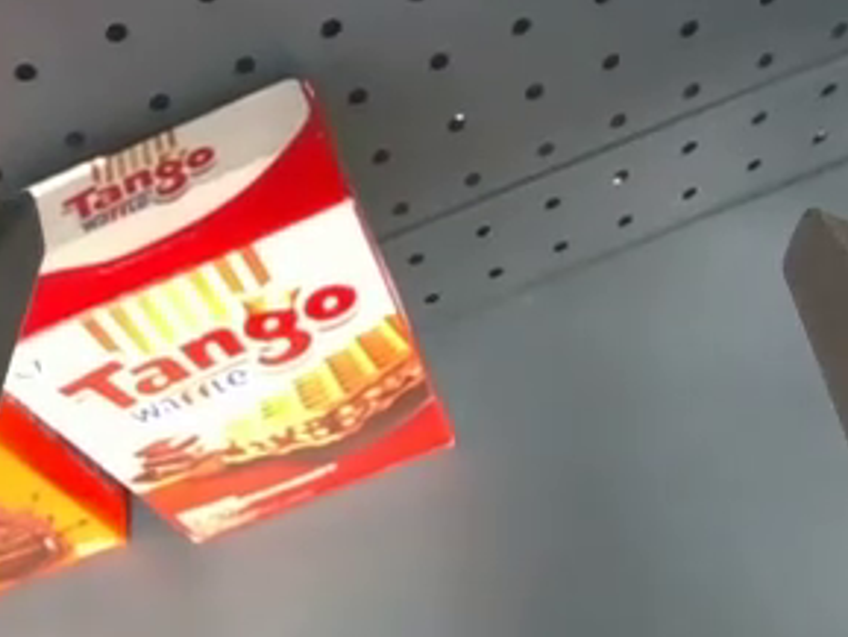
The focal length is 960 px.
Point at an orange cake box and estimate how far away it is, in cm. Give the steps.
Position in the image: (215, 362)
Edge pixels: (23, 405), (375, 258)
Apparent size = √((375 - 23)² + (405 - 258)²) = 381 px
Physical size ≈ 9.7 cm
Depth = focal length · physical size / apparent size = 960 · 9.7 / 381 = 24.4 cm
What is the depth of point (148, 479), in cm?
28.8
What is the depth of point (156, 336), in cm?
23.6
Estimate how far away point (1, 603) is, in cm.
34.3
